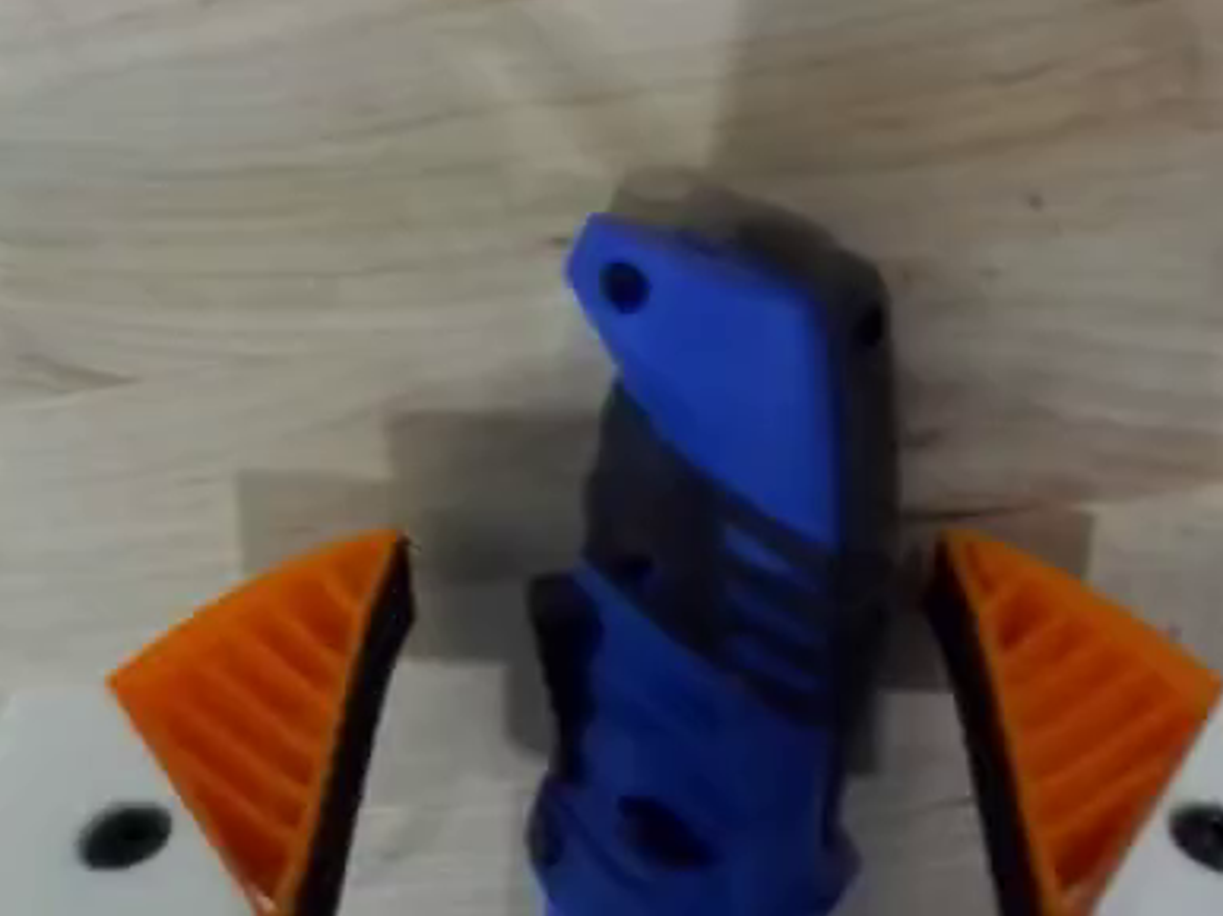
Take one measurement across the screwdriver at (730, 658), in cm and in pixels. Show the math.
Real span ≈ 5.2 cm
Edge pixels: (541, 637), (875, 675)
Apparent span = √((875 − 541)² + (675 − 637)²) = 336 px
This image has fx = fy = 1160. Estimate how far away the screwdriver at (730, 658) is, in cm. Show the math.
Distance from the camera = focal length × real span ÷ apparent span = 1160 × 5.2 ÷ 336 = 18.0 cm
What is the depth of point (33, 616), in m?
0.221
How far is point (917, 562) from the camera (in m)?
0.206
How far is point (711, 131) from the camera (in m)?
0.180
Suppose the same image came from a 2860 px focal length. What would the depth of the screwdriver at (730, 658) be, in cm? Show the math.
Distance from the camera = focal length × real span ÷ apparent span = 2860 × 5.2 ÷ 336 = 44.3 cm
